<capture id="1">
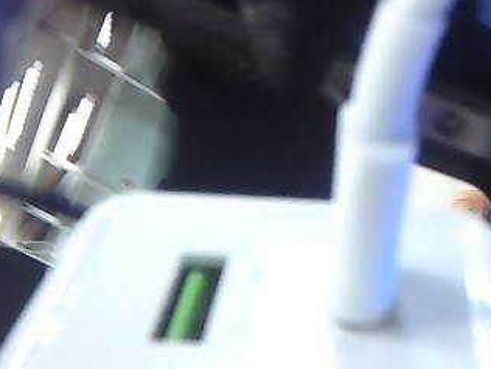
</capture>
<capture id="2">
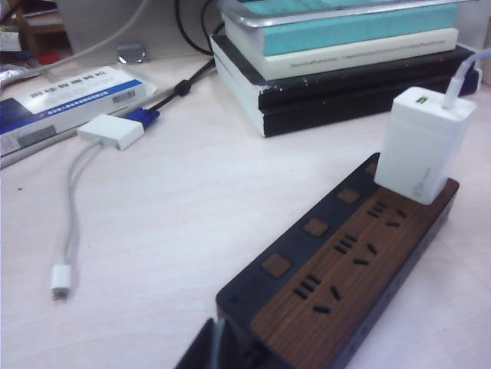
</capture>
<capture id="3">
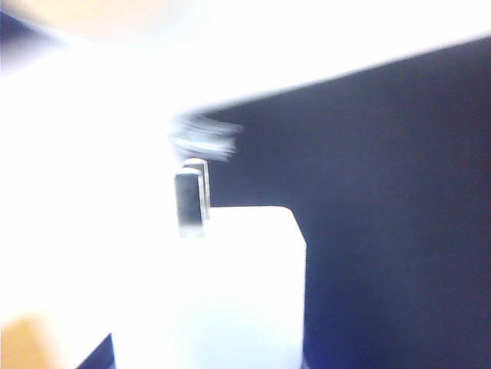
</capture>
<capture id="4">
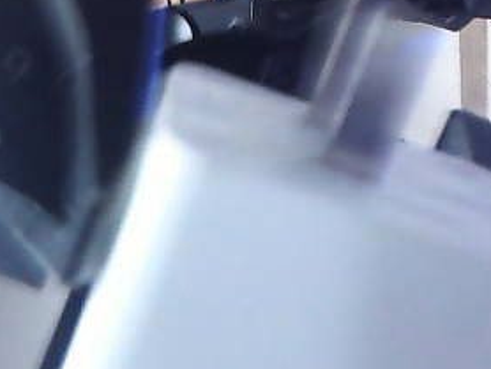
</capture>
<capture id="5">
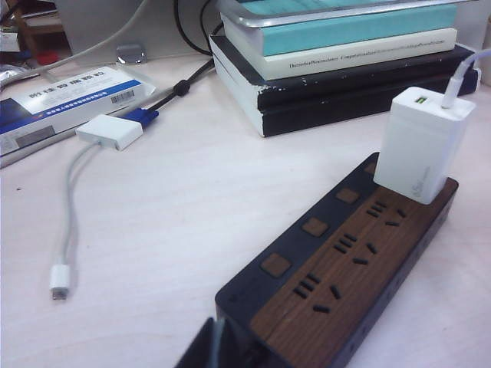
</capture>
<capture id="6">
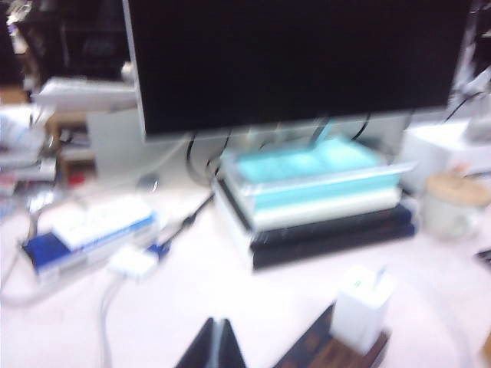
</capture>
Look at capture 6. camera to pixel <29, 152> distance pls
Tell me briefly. Roughly 70.5 centimetres.
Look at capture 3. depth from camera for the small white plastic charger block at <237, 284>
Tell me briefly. 7.8 centimetres or so.
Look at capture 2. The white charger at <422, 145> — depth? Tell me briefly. 22.8 centimetres.
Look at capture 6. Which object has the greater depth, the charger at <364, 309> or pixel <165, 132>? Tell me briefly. My answer is pixel <165, 132>.
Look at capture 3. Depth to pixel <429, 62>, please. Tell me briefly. It's about 19.7 centimetres away.
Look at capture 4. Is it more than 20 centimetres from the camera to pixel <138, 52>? no
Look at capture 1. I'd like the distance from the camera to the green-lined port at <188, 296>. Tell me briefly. That's 7.7 centimetres.
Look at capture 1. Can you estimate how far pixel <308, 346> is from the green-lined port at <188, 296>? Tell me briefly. Around 1.5 centimetres.
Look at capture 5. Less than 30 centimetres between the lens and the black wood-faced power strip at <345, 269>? yes
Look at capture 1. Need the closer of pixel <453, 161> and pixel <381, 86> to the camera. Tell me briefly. The closer one is pixel <381, 86>.
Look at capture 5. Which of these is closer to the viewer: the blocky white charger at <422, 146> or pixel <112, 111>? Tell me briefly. The blocky white charger at <422, 146> is the nearer one.
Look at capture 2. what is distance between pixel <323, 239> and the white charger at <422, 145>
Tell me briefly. Straight line: 8.9 centimetres.
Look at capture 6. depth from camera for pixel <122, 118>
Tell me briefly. The camera is 64.0 centimetres from pixel <122, 118>.
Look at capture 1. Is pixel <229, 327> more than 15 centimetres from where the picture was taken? no
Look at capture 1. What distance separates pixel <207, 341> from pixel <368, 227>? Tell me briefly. It's about 2.0 centimetres.
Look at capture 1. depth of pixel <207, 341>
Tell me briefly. I'd estimate 7.2 centimetres.
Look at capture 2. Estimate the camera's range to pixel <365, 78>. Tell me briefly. Somewhere near 39.4 centimetres.
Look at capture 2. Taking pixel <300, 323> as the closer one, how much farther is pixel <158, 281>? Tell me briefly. Just about 6.3 centimetres.
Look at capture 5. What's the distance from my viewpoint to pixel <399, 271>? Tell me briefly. Estimated at 20.9 centimetres.
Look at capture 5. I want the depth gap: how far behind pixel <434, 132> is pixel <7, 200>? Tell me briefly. 9.9 centimetres.
